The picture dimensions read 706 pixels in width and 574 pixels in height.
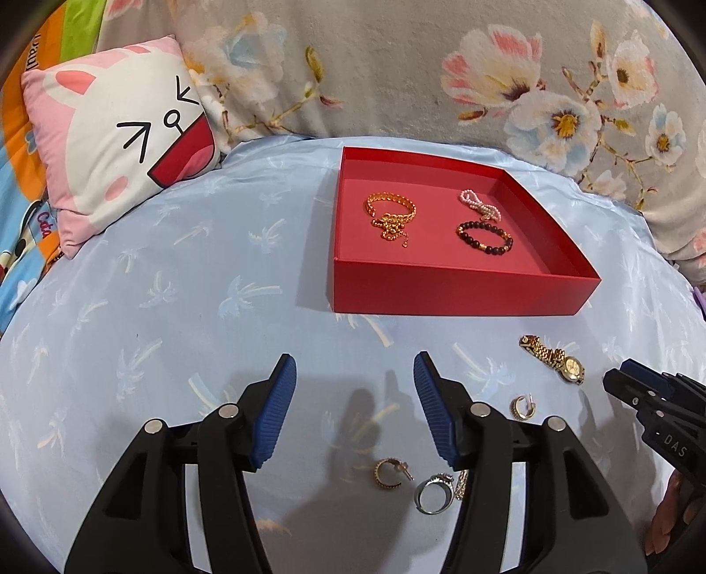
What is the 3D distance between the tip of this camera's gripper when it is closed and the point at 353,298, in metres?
0.059

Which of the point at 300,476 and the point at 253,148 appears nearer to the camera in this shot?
the point at 300,476

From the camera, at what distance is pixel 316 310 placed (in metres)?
0.194

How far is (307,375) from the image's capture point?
0.514 ft

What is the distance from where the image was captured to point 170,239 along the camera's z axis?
249 millimetres

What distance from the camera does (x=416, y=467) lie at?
119 millimetres

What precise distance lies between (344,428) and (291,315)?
0.292 feet

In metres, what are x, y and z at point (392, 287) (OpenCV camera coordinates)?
(0.025, 0.001, 0.175)

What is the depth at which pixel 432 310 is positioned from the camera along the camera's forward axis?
192 mm

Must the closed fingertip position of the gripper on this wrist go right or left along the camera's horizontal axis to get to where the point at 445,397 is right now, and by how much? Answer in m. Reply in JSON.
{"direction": "right", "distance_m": 0.031}

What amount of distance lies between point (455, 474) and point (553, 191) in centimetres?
47.1

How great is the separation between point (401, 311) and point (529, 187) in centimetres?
35.7

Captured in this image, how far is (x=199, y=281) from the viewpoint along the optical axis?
0.207 m

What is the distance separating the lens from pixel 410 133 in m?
0.447

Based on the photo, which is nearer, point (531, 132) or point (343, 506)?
point (343, 506)

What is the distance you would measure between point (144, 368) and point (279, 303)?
0.378 feet

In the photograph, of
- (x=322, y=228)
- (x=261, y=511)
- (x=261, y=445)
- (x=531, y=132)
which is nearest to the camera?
(x=261, y=445)

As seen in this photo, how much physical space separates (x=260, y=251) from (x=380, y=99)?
362 millimetres

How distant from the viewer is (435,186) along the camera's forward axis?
14.29 inches

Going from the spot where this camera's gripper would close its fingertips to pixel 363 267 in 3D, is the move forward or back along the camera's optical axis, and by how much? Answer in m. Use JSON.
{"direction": "forward", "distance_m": 0.032}

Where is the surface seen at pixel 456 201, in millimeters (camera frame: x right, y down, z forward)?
(141, -116, 339)

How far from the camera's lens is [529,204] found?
28.3 cm

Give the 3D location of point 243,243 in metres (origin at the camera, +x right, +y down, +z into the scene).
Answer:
(-0.107, -0.042, 0.247)

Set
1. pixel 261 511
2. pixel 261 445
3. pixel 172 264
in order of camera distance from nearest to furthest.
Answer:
pixel 261 445 < pixel 261 511 < pixel 172 264

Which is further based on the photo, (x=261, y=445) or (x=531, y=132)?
(x=531, y=132)

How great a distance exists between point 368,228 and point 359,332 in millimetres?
128

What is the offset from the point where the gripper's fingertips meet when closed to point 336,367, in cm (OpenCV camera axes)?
(-1.0, 1.5, 3.2)
